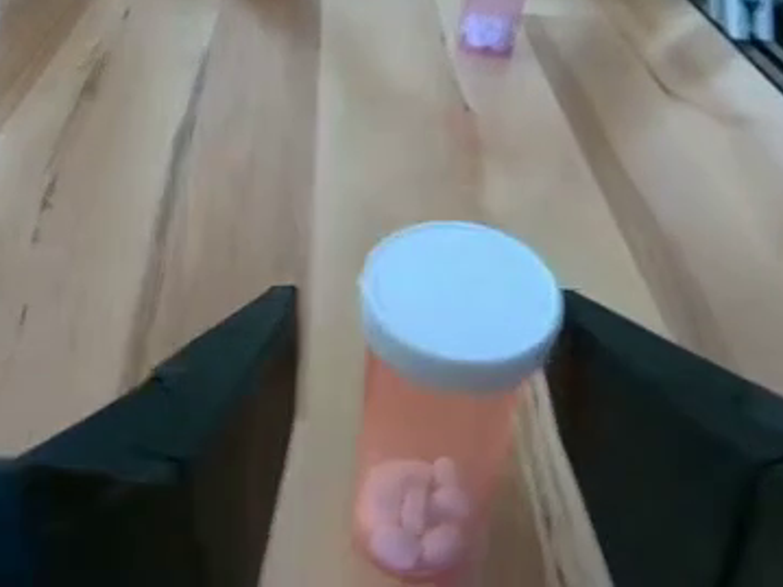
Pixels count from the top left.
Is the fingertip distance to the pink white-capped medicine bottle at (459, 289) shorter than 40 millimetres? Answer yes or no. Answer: yes
